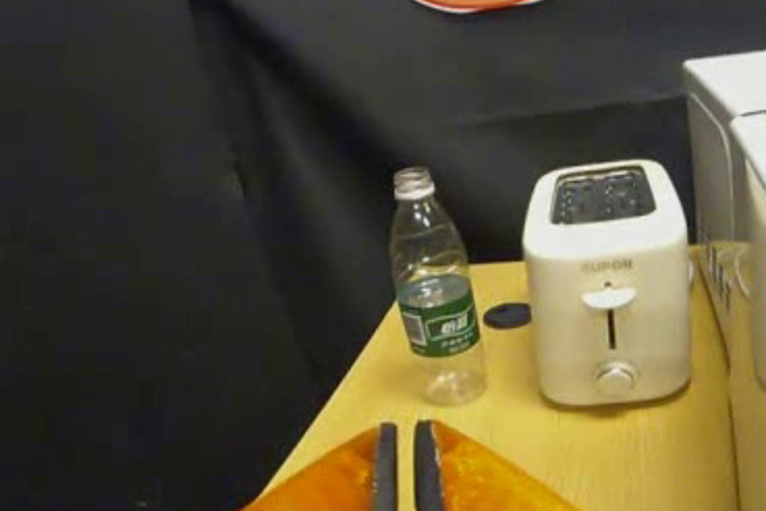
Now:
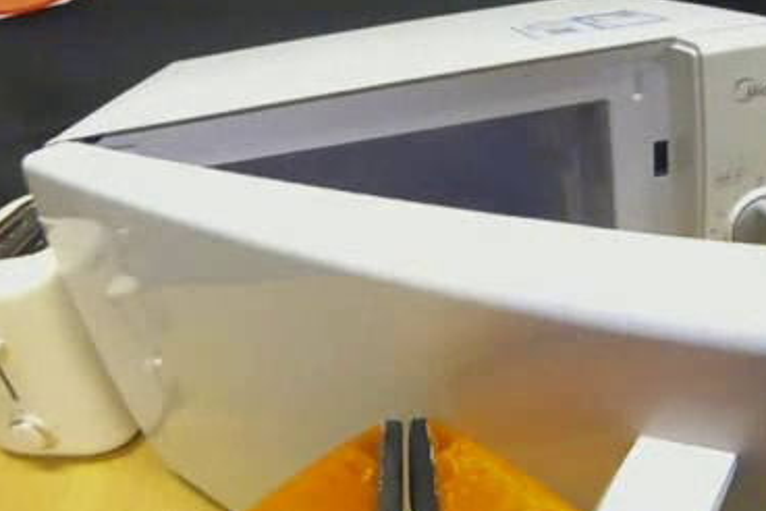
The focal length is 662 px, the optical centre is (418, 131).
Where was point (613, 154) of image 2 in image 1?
out of view
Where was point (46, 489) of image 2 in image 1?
[620, 434]
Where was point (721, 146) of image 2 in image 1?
out of view
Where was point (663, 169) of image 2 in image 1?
out of view
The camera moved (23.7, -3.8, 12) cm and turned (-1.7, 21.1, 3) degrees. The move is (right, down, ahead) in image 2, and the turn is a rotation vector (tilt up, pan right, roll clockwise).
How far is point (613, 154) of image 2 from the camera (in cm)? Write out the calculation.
Same point in image 1: out of view, so can't triangulate
Depth by eye: about 33.7 cm
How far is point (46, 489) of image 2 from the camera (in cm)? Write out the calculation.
Same point in image 1: (620, 434)
Lens distortion: too large to triangulate
Depth by eye: about 32.1 cm
